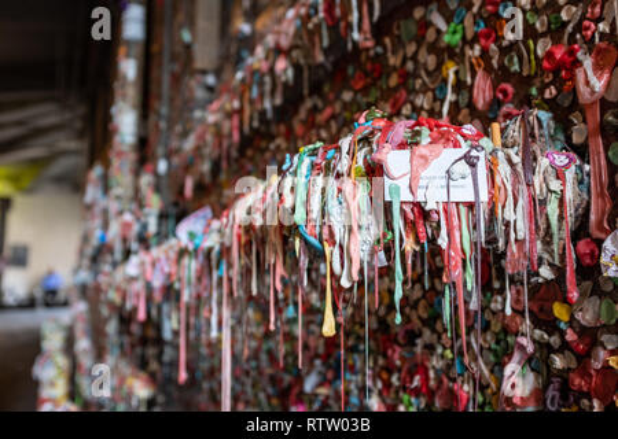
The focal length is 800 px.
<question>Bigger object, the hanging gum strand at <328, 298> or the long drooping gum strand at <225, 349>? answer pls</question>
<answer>long drooping gum strand</answer>
